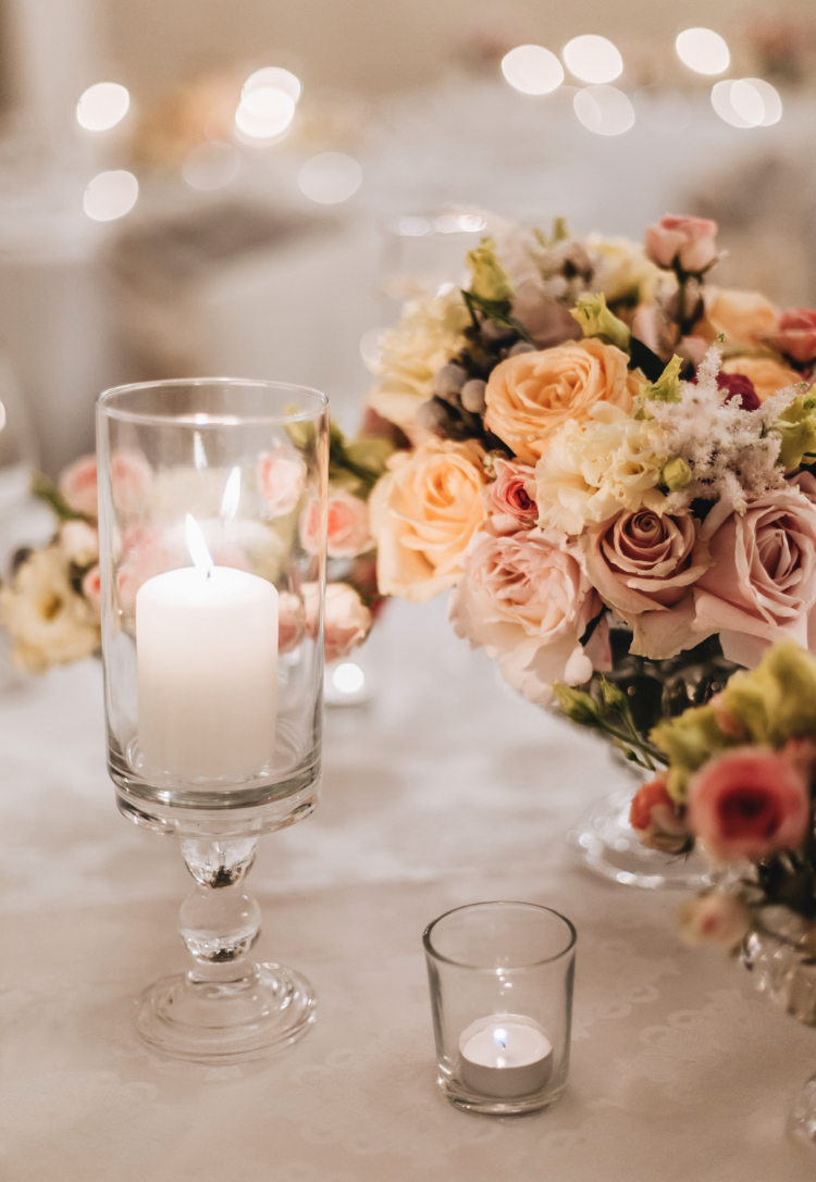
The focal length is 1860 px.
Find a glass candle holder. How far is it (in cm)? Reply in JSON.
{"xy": [215, 671], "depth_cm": 62.8}
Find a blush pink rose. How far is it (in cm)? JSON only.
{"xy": [527, 608], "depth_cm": 64.2}
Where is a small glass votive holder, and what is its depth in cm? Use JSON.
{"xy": [501, 1005], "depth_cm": 60.9}
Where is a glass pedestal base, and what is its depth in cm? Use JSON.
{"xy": [226, 1015], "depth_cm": 65.6}
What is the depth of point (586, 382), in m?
0.651
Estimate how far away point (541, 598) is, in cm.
64.0
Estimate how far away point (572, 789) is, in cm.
82.3
